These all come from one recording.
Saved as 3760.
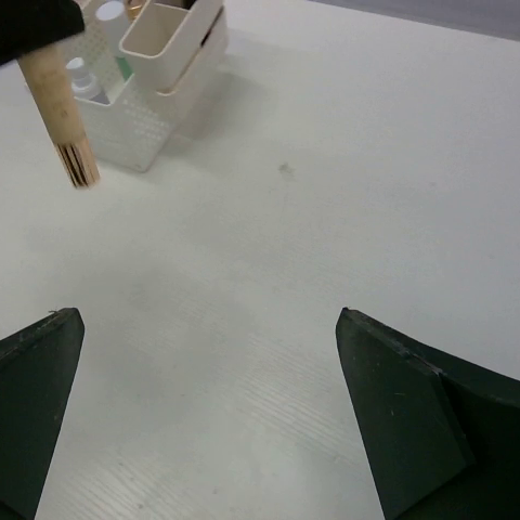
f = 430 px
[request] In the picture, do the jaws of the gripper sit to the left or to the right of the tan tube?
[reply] right
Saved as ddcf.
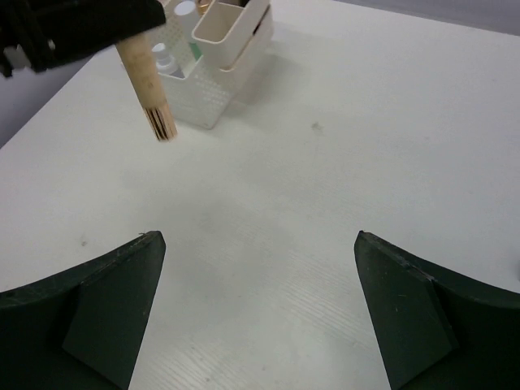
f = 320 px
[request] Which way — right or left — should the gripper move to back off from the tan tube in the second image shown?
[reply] right
